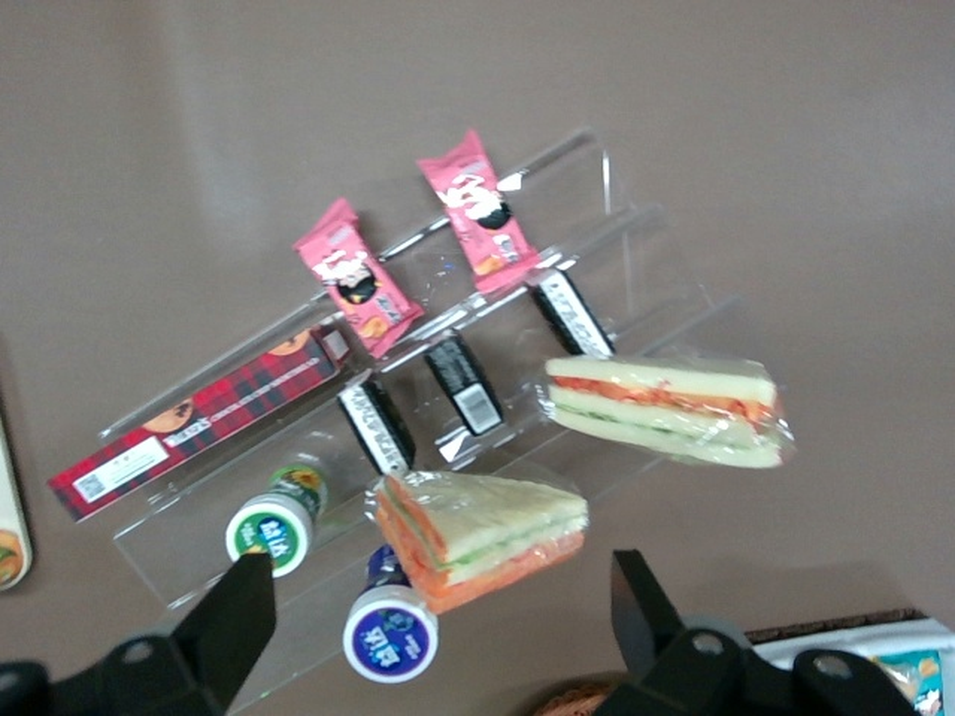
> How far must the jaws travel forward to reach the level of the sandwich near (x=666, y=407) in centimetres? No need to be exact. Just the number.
19
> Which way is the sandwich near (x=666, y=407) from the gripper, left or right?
right
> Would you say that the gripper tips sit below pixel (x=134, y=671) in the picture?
no
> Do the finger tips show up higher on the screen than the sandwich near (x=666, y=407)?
no
